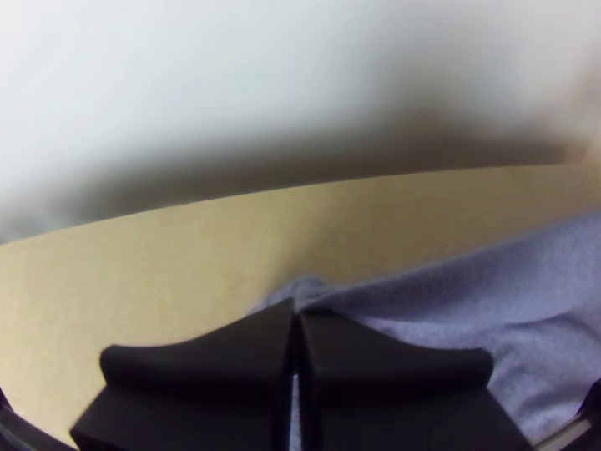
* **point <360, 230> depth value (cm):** 18.3
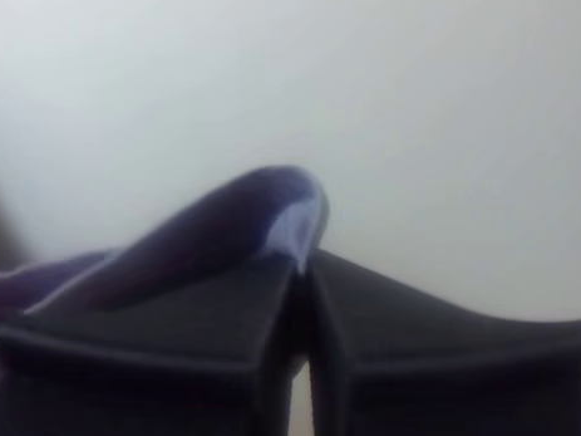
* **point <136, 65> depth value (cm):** 69.7
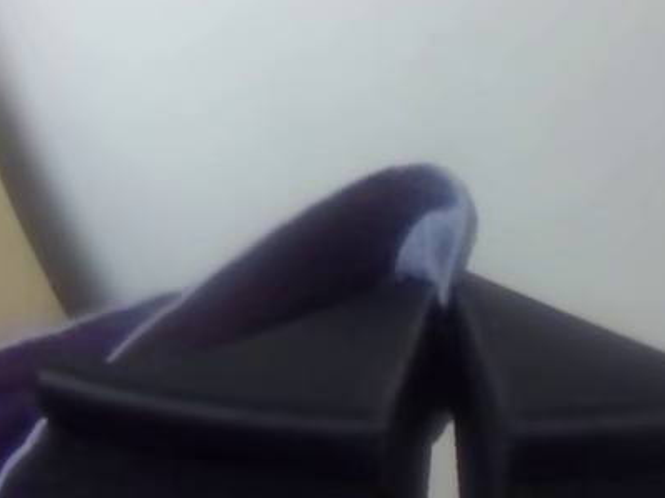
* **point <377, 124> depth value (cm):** 72.0
